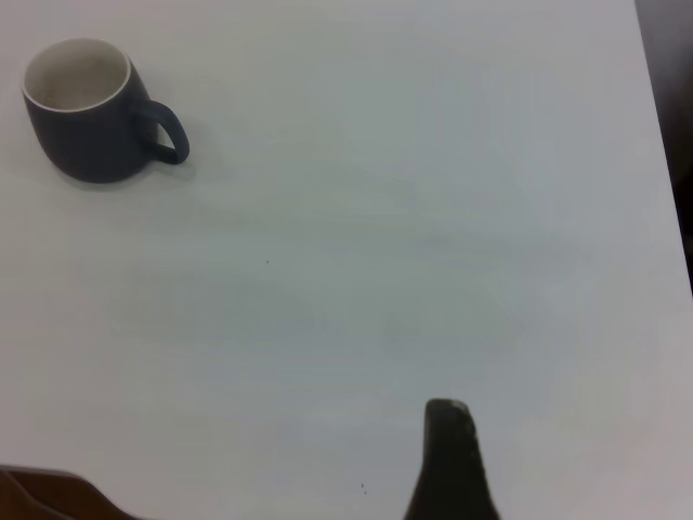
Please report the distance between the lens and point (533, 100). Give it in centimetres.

61.4 cm

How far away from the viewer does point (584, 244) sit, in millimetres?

543 mm

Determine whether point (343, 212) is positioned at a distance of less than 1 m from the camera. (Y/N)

Y

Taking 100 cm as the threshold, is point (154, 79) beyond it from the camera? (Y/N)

N

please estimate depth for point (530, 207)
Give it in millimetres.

558 mm

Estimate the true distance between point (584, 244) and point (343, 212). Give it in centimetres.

19.9 cm

